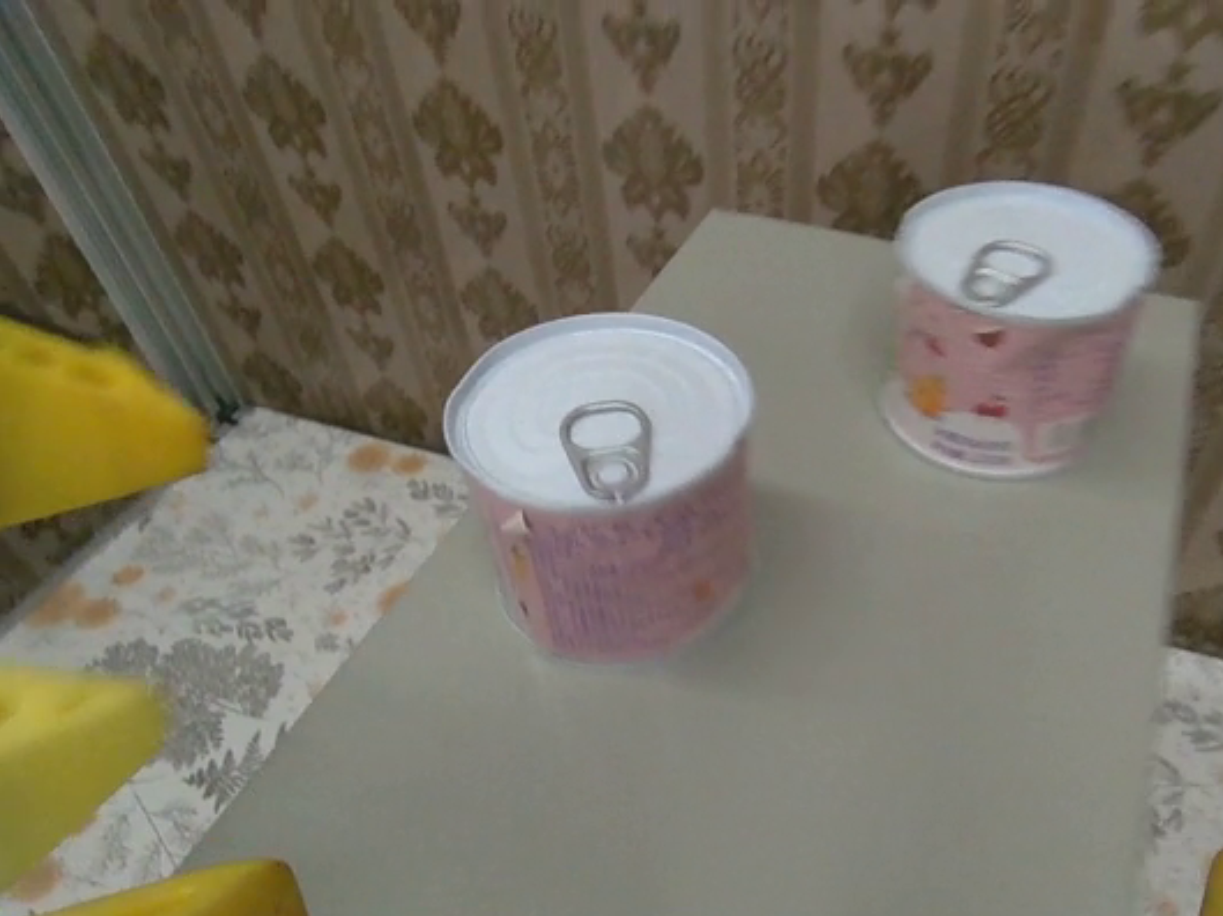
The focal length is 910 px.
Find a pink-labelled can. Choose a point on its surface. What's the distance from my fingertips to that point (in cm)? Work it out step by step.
Where the fingertips would meet: pixel (755, 898), depth ~ 9.3 cm
Pink-labelled can: pixel (595, 429), depth ~ 21.9 cm
Ahead = object depth - fingertip depth = 21.9 - 9.3 = 12.6 cm
Right of the fingertips ~ -3.7 cm
Down from the fingertips ~ -6.6 cm
Distance = sqrt(ahead**2 + right**2 + down**2) = sqrt(12.6**2 + (-3.7)**2 + (-6.6)**2) = 14.7 cm
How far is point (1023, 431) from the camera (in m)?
0.275
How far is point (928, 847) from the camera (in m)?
0.210
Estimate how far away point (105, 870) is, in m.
0.566
